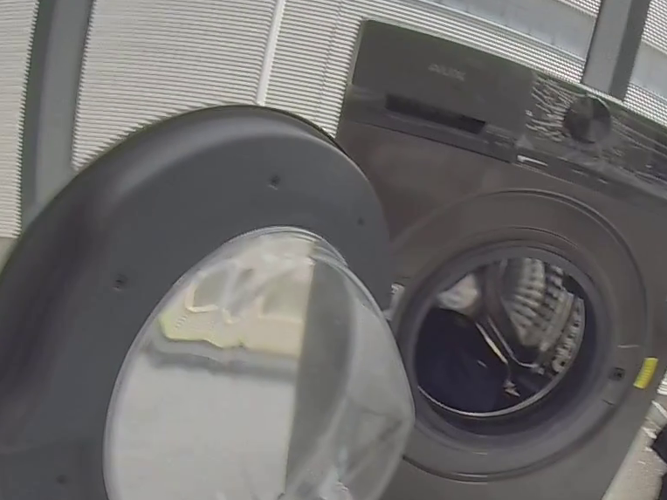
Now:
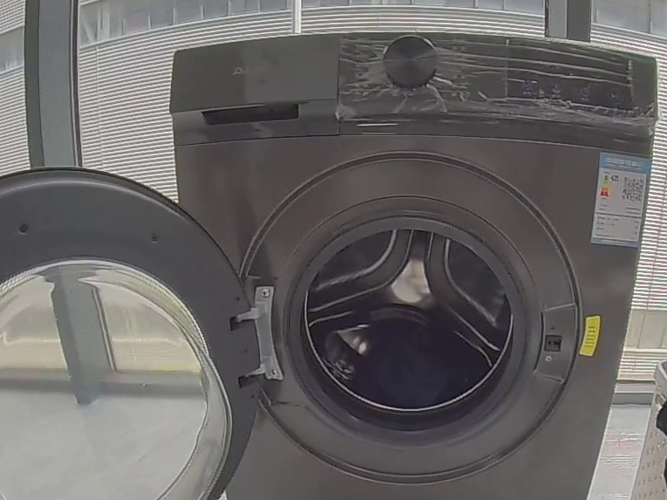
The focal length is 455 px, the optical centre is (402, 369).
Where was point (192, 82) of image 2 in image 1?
[379, 61]
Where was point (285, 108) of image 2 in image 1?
[469, 122]
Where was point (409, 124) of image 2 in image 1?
[569, 171]
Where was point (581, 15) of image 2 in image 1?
[623, 72]
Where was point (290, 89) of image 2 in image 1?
[479, 105]
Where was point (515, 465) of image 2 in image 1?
[558, 472]
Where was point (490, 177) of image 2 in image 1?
[614, 233]
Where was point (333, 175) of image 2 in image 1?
[493, 197]
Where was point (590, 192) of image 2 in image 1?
out of view
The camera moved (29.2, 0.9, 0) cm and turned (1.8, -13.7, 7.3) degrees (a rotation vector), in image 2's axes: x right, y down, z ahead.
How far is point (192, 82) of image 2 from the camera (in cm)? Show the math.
Match in image 1: (379, 61)
Lens distortion: too large to triangulate
Depth: about 45.7 cm
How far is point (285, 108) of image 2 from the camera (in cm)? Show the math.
Match in image 1: (469, 122)
Lens distortion: too large to triangulate
Depth: about 47.1 cm
